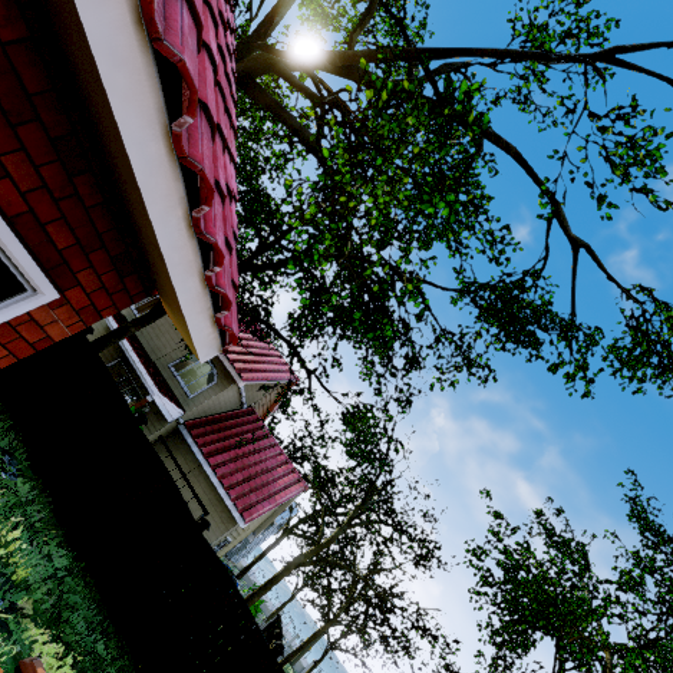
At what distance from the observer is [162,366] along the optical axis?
70.8 ft

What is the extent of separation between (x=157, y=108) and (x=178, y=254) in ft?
3.10

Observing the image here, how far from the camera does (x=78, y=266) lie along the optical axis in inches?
125

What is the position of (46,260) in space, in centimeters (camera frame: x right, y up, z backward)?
(-183, 49, -299)

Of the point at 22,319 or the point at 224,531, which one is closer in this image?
the point at 22,319

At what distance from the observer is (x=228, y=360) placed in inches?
846

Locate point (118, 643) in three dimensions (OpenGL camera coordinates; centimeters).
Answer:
(-425, -599, -955)

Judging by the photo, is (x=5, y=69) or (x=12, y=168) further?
(x=12, y=168)

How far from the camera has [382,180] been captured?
29.7 ft

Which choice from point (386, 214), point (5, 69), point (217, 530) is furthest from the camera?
point (217, 530)

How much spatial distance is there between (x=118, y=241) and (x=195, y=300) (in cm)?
67

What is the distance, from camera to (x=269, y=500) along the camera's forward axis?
21.1 metres

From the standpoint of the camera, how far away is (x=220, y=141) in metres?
3.26

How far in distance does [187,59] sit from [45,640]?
8625 millimetres

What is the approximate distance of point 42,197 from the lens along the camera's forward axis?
2634 mm

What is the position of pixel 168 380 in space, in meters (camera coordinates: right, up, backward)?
(-7.53, -1.96, -21.28)

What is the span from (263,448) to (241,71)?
16955 millimetres

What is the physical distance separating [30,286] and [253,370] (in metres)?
19.8

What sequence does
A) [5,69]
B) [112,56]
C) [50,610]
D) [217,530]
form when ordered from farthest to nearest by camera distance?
[217,530], [50,610], [5,69], [112,56]

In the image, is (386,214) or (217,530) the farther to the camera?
(217,530)

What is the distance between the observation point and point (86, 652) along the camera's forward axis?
8.00 meters

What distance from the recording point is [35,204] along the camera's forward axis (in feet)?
8.67

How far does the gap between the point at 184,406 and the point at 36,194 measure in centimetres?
1928
